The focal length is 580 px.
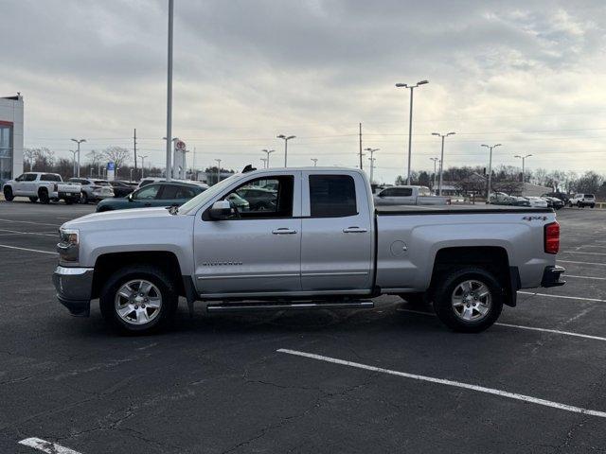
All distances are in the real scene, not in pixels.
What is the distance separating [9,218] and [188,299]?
2052 cm

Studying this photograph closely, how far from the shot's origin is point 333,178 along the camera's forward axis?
7020 millimetres

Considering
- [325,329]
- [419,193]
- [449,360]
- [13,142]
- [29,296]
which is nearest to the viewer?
[449,360]

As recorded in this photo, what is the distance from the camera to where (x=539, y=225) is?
7105 mm

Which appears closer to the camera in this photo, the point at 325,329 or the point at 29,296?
the point at 325,329

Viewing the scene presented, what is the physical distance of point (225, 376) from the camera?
5324 mm

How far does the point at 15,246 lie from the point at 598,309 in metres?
13.4

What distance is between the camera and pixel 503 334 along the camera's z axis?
7.05 metres

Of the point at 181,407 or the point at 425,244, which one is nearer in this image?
the point at 181,407

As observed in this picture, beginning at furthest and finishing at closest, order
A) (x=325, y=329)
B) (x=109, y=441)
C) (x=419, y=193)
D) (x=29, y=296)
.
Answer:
(x=419, y=193), (x=29, y=296), (x=325, y=329), (x=109, y=441)

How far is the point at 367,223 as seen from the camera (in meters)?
6.83

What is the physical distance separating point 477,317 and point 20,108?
56.2m

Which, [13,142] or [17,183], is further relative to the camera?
[13,142]

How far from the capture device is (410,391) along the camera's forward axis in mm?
5047

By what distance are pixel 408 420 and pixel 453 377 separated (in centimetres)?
116

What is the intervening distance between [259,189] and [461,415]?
3.70 metres

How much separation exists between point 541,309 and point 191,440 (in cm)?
621

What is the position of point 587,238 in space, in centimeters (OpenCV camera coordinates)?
(1098, 46, 2255)

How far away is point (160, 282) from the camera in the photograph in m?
6.57

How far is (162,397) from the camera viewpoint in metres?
4.79

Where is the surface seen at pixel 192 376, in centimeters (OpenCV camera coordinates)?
(-100, 136, 531)

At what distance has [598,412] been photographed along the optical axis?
4.61 m

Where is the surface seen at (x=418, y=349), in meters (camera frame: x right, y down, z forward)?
(1.25, 1.33, 6.35)
